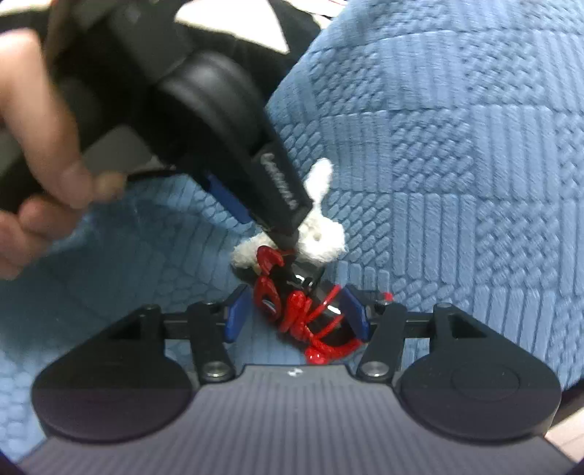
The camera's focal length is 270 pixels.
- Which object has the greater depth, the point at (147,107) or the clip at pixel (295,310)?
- The clip at pixel (295,310)
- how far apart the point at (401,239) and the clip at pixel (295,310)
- 0.09 m
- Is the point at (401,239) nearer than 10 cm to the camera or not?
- No
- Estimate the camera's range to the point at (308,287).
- 0.17 m
